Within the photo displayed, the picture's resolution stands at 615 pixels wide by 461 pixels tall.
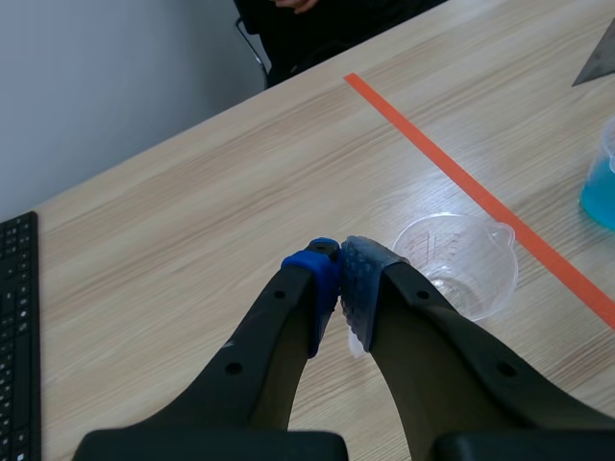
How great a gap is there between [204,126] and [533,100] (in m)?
0.471

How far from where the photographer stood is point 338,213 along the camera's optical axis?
44.7cm

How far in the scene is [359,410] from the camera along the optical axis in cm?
32.4

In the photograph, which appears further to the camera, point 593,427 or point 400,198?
point 400,198

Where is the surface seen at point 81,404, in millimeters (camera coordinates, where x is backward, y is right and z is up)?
(-383, -235, -171)

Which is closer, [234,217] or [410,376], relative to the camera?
[410,376]

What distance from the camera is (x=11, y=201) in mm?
627

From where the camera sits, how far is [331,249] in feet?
0.266

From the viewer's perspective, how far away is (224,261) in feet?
1.457

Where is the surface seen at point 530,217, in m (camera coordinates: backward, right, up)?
(-0.389, 0.229, 0.021)

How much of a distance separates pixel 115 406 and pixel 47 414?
0.078 metres

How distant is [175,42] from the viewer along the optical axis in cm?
89.3

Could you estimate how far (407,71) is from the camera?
0.566m

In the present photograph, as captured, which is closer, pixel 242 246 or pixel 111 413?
pixel 111 413

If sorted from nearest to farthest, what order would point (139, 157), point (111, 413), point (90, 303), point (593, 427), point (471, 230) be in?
1. point (593, 427)
2. point (471, 230)
3. point (111, 413)
4. point (90, 303)
5. point (139, 157)

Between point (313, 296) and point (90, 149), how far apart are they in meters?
0.823

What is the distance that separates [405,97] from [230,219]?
0.986ft

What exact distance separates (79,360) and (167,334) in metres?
0.105

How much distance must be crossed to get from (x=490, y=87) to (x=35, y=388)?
0.657m

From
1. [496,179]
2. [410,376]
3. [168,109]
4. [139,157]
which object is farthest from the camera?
[168,109]

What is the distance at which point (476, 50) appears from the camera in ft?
1.836

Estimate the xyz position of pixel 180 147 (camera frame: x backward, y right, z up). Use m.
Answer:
(-0.583, -0.202, 0.141)

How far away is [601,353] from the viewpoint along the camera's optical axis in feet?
1.009
